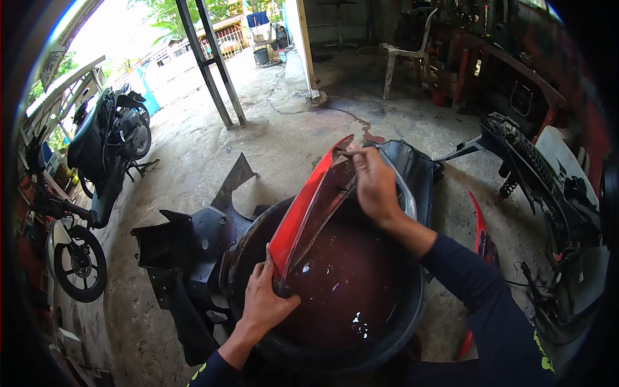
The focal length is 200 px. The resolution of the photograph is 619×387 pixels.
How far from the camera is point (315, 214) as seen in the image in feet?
1.552

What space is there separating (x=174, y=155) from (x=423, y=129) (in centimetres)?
189.3

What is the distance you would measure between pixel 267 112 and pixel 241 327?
1559 millimetres

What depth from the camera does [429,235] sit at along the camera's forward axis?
0.268 meters

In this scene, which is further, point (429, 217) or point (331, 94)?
point (331, 94)

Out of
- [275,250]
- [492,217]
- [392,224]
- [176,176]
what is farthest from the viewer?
[176,176]

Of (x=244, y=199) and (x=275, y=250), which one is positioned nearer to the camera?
(x=275, y=250)

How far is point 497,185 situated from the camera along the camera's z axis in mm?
760

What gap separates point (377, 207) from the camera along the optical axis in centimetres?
29.2

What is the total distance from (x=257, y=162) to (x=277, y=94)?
3.386 ft

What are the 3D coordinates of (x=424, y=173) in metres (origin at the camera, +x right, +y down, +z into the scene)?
(0.476, -0.110, 0.747)

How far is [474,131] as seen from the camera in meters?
1.022

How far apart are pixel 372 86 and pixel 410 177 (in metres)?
1.148

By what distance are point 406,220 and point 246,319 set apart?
308 mm

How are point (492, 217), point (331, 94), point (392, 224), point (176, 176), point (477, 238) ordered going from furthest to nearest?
point (331, 94), point (176, 176), point (492, 217), point (477, 238), point (392, 224)

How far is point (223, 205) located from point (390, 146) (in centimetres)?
69.9

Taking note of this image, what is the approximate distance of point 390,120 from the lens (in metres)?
1.183

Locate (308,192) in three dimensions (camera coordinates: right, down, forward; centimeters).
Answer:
(-1.0, -1.4, 38.6)

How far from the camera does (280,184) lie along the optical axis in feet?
3.063

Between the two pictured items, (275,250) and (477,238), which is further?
(477,238)

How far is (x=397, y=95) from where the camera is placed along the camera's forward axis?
4.688ft

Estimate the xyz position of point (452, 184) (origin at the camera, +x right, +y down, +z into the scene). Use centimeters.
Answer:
(68.5, -7.4, 79.8)

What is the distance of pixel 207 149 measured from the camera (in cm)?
127.6
